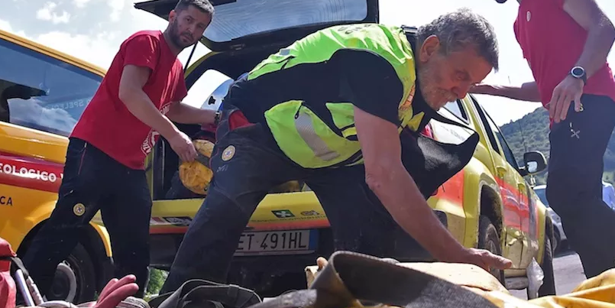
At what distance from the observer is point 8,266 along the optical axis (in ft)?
3.97

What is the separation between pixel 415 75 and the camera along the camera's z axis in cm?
234

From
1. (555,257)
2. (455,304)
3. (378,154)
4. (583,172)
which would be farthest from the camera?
(555,257)

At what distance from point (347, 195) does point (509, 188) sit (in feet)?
7.88

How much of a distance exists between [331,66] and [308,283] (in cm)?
111

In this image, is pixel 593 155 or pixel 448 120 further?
pixel 448 120

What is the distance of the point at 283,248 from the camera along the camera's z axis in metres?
3.55

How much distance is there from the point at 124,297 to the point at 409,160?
1567 millimetres

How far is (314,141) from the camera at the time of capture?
8.00ft

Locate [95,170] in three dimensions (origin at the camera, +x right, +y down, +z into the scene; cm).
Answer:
(-102, 8, 312)

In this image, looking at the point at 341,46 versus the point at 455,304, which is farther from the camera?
the point at 341,46

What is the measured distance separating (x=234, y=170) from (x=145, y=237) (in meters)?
1.10

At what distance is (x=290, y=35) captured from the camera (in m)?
3.70

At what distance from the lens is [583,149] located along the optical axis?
2.93 metres

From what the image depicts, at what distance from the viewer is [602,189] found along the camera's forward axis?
291 centimetres

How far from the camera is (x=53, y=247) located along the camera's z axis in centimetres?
309

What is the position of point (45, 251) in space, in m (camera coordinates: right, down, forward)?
(-1.24, 0.47, 3.08)

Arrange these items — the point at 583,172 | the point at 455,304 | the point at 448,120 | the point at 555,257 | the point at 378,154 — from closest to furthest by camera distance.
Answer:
the point at 455,304, the point at 378,154, the point at 583,172, the point at 448,120, the point at 555,257

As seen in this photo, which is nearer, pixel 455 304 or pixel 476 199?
pixel 455 304

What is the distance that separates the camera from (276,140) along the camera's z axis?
2.47 m

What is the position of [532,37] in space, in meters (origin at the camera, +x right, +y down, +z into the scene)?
(1.04, -0.54, 3.20)

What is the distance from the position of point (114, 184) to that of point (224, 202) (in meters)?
1.03

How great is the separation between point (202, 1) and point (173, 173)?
4.15 ft
